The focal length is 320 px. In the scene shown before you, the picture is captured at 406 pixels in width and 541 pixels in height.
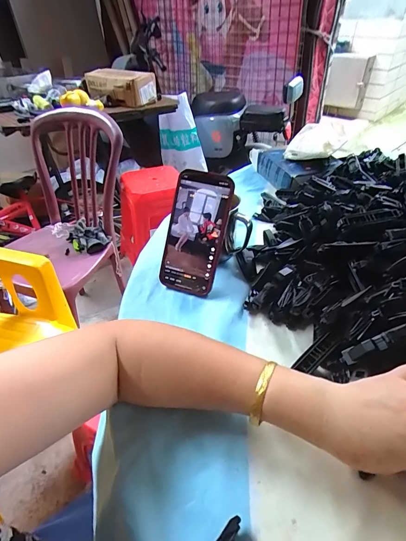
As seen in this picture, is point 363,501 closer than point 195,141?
Yes

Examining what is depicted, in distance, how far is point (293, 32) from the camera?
6.957 ft

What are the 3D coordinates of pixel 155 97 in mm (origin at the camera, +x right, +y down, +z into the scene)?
(-263, -953, 1776)

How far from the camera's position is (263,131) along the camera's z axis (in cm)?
233.3

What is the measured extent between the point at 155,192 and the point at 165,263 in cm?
115.5

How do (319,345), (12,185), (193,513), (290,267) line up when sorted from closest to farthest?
1. (193,513)
2. (319,345)
3. (290,267)
4. (12,185)

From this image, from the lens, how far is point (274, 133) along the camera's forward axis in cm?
230.8

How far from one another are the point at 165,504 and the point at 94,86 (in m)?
2.01

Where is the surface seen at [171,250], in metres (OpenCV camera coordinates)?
(-0.044, -0.028, 0.448)

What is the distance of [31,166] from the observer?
2.15m

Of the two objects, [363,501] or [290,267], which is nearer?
[363,501]

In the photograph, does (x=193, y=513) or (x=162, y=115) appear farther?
(x=162, y=115)

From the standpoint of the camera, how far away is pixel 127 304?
44.8 cm

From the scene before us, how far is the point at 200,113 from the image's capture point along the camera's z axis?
236.3 cm

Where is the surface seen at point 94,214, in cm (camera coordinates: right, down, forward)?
(-68.2, -35.2, 203.8)

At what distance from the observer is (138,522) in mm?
253

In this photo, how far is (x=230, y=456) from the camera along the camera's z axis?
28.4cm

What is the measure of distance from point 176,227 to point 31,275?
0.69 m

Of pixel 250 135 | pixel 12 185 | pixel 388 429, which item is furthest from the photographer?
pixel 250 135

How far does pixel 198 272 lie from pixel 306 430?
24.3 centimetres

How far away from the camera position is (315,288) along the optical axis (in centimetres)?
38.8

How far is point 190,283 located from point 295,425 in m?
0.24

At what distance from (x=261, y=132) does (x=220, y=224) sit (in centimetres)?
215.5
